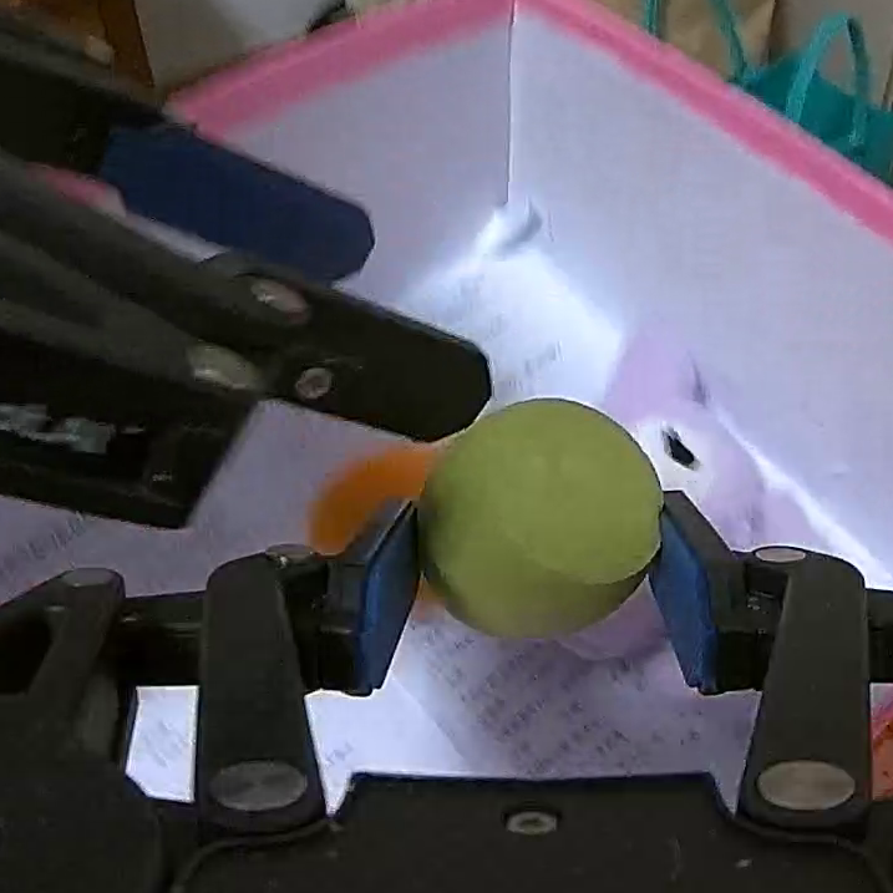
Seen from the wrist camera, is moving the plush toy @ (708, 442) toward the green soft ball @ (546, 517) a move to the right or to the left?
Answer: left
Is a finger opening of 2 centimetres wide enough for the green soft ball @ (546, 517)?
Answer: no
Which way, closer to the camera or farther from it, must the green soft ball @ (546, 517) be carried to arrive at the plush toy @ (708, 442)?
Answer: farther
